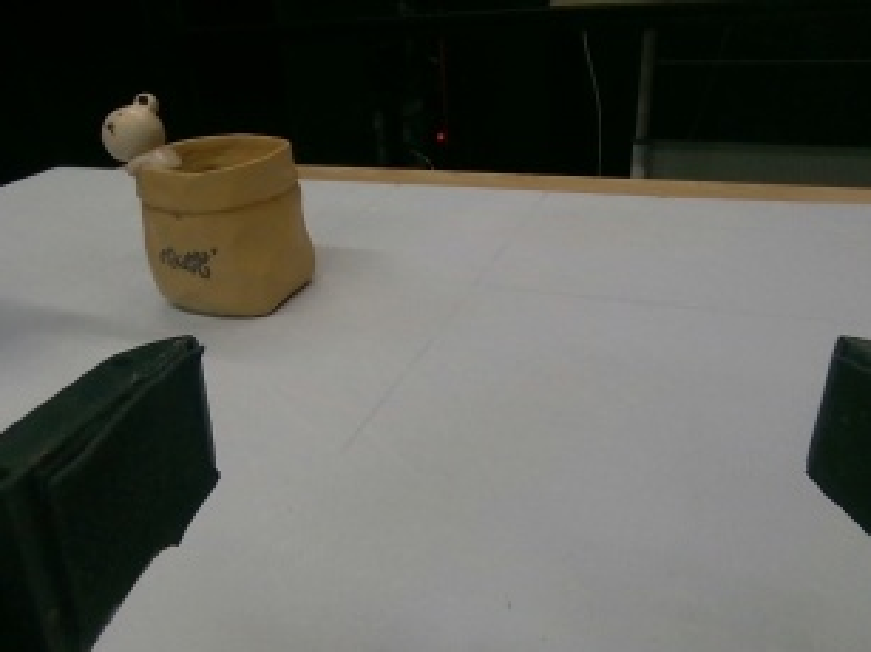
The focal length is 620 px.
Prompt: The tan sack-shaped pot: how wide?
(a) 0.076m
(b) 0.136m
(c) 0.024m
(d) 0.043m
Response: (a)

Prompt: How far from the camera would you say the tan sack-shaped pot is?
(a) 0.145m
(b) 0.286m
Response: (b)

